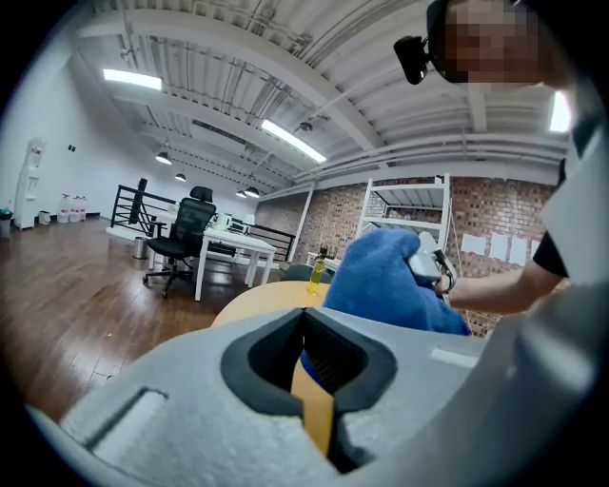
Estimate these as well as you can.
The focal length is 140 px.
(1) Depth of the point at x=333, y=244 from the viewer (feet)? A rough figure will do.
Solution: 10
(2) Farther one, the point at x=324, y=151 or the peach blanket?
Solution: Can't see any peach blanket
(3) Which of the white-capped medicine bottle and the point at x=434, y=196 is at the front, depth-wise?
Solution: Not in the image
